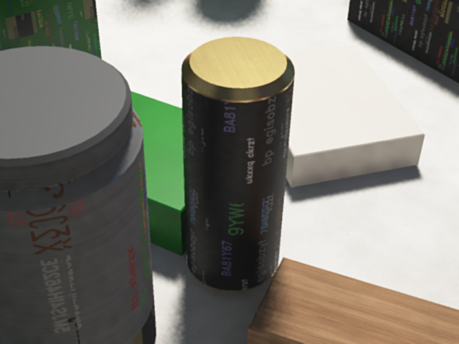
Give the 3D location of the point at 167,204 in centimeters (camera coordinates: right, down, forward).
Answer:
(-3.4, 1.8, 42.2)

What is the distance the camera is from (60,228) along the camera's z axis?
0.284 metres

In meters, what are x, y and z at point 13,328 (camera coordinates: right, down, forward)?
(-0.090, 0.065, 0.318)

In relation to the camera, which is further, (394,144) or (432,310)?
(394,144)

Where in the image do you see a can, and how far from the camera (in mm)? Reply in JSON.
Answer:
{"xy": [235, 159], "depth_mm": 356}

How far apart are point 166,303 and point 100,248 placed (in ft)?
0.398

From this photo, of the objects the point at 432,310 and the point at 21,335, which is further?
the point at 432,310

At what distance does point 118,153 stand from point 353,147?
22.3cm

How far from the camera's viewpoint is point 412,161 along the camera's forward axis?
0.505m

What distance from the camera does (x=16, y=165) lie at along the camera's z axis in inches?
10.44

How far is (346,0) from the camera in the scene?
27.13 inches

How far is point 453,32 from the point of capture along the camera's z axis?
571mm

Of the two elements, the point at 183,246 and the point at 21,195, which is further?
the point at 183,246

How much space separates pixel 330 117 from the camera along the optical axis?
1.654ft

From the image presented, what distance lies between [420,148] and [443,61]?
0.121 m

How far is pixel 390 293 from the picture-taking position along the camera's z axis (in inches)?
15.05

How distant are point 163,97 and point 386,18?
0.648 feet

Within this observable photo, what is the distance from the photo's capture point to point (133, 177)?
30.1 cm
